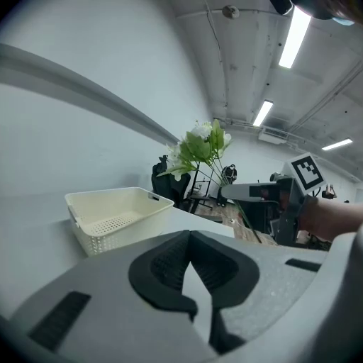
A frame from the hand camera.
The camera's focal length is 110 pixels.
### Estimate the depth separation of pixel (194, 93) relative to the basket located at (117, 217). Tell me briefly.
The gap is 1210 millimetres.

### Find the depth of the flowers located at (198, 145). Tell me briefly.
Around 233 millimetres.

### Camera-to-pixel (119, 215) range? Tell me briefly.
Depth: 486 millimetres.

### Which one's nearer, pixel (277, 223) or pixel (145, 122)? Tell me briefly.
Going with pixel (277, 223).

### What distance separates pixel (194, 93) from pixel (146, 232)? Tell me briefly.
approx 2308 millimetres

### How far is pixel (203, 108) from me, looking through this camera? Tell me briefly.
Maybe 2317 millimetres.

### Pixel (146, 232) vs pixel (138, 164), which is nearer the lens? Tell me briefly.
Pixel (146, 232), it seems.

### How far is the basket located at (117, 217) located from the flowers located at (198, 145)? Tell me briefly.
Straight line: 489 millimetres.

